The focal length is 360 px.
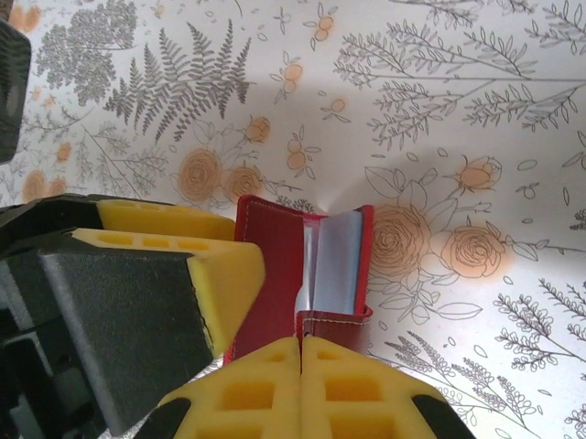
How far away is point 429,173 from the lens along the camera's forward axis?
0.630ft

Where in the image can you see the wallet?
[334,261]

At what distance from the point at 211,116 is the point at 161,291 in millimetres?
194

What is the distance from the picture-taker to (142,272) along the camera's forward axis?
3.76 inches

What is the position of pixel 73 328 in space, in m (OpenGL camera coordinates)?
(-0.058, -0.028, -0.092)

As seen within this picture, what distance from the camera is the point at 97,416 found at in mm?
106

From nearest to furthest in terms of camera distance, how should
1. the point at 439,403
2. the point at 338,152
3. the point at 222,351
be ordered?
the point at 439,403 → the point at 222,351 → the point at 338,152

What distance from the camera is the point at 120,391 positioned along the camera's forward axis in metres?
0.099

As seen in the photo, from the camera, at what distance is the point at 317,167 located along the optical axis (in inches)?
8.73

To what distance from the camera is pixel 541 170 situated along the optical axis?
169 millimetres

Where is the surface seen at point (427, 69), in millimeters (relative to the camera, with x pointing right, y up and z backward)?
(74, 84, -199)

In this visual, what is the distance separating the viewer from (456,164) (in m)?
0.187

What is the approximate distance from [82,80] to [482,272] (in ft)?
1.243

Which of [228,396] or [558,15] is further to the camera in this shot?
[558,15]

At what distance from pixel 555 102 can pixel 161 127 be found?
262 millimetres

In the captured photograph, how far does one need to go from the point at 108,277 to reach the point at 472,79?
19.3 cm

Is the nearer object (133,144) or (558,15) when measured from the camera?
(558,15)

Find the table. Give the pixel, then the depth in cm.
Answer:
(458, 137), 18.8 cm

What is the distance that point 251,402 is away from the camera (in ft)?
0.238
